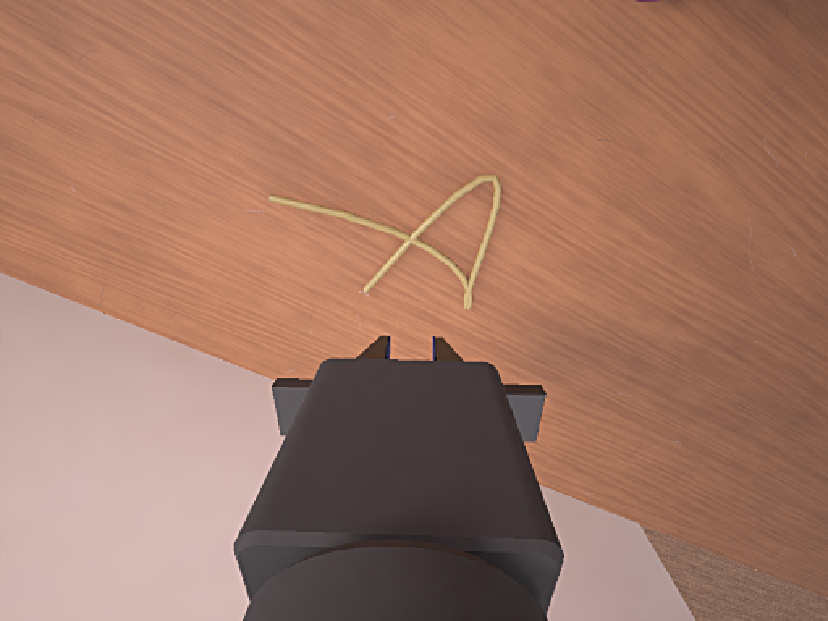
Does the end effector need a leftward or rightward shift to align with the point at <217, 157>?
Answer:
Left, as far as I can tell.
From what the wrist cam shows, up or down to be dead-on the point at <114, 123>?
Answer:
In the picture, up.
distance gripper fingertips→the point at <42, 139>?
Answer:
The point at <42, 139> is 30.1 centimeters away.
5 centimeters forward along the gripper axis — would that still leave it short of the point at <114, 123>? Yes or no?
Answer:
Yes
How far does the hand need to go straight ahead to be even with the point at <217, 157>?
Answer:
Roughly 11.5 centimeters ahead of the tips.
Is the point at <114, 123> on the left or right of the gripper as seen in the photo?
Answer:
Left, judging by the image.
